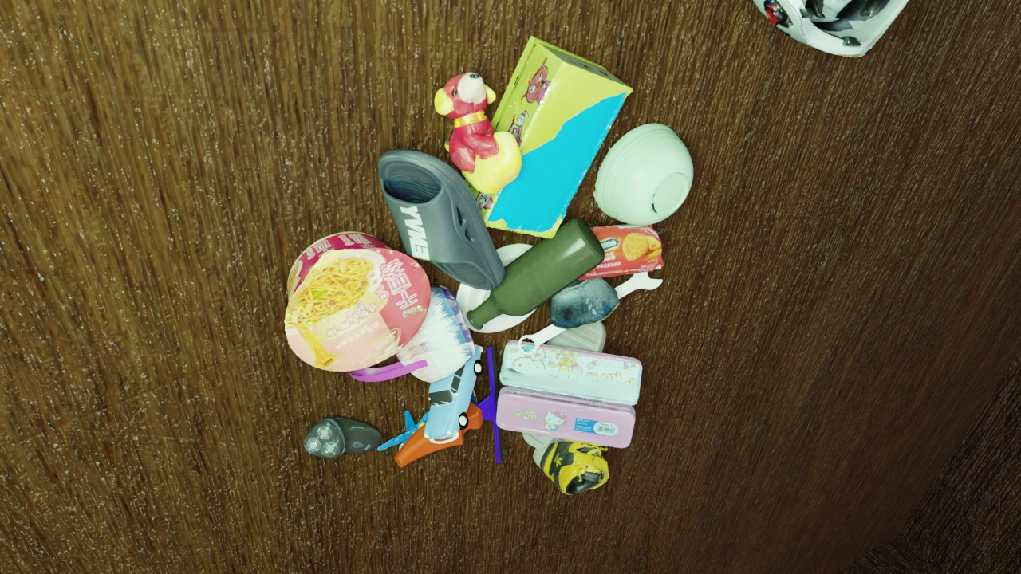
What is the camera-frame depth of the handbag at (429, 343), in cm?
98.3
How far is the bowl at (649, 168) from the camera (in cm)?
103.2
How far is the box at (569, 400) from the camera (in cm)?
112.2
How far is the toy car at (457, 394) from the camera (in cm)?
103.4
